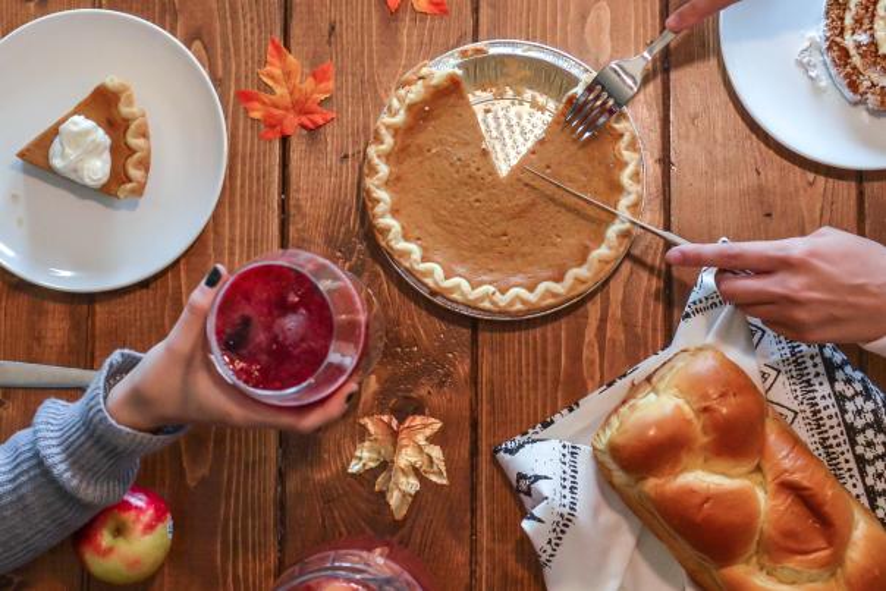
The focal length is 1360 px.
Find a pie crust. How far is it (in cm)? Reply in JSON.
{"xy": [478, 282], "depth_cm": 114.4}
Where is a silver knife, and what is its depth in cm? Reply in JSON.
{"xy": [615, 211], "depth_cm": 112.6}
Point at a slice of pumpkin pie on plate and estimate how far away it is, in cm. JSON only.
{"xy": [99, 142], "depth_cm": 112.3}
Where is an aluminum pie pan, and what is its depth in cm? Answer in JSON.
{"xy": [514, 128], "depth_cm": 116.4}
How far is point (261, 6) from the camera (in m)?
1.167
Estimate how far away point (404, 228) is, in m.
1.148
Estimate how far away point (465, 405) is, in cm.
115.3
